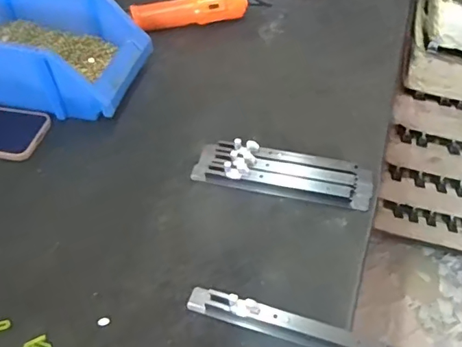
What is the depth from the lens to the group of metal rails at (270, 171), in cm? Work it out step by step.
Edges: (199, 156), (373, 190)
Physical size across the view ≈ 21.3 cm
Apparent size = √((373 - 199)² + (190 - 156)²) = 177 px
Focal length ≈ 480 px
Distance from the camera = focal length · physical size / apparent size = 480 · 21.3 / 177 = 57.8 cm
